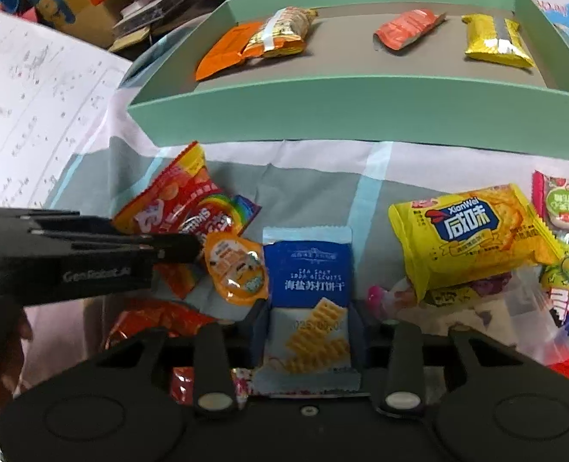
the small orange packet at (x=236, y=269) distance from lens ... 19.0 centimeters
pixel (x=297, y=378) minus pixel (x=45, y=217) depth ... -4.1 centimeters
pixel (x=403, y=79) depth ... 16.2 centimeters
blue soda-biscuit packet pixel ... (x=307, y=274)
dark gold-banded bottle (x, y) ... Can't see any dark gold-banded bottle
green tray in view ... True
